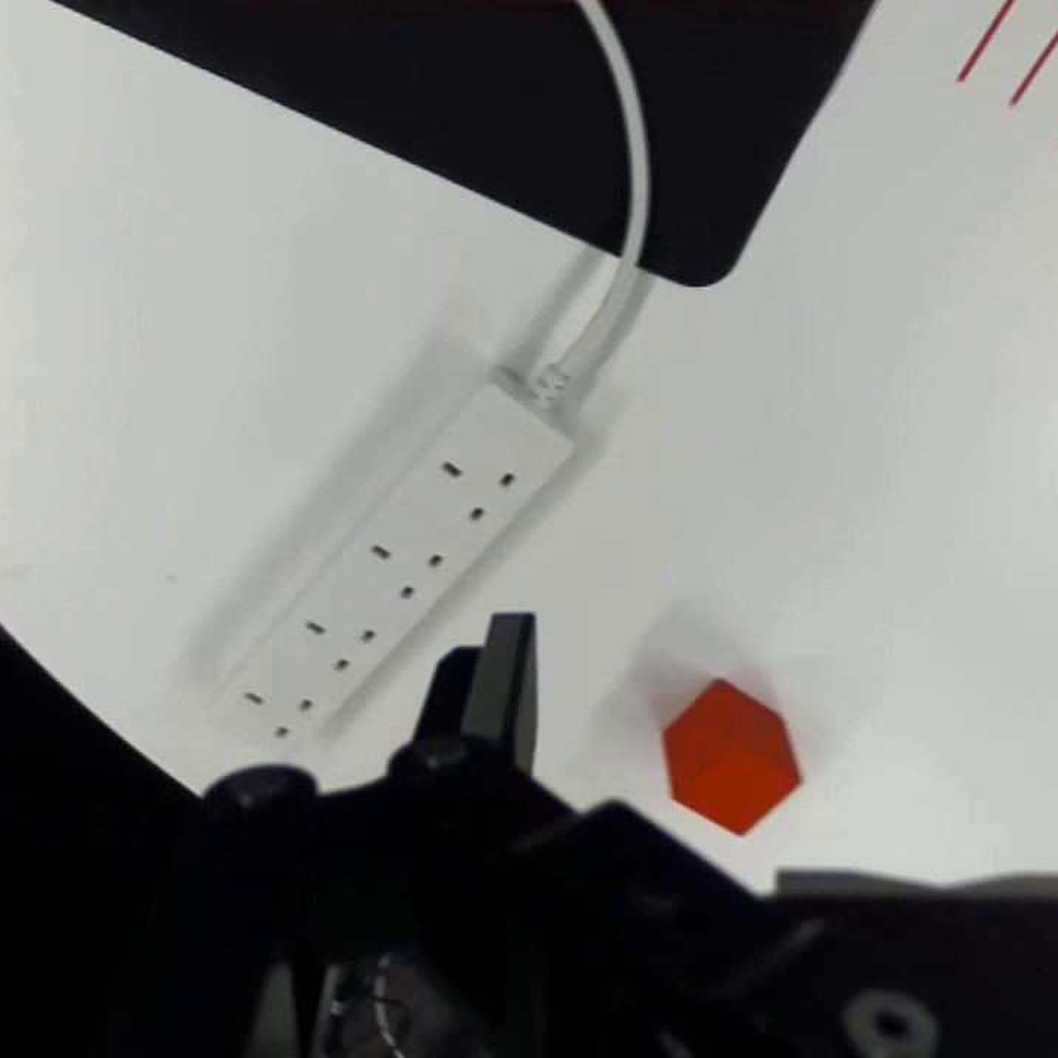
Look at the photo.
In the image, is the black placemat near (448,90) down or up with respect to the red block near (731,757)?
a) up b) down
a
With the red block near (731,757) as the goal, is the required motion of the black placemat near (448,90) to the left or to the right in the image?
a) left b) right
b
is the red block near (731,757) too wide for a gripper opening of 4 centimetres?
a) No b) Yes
b
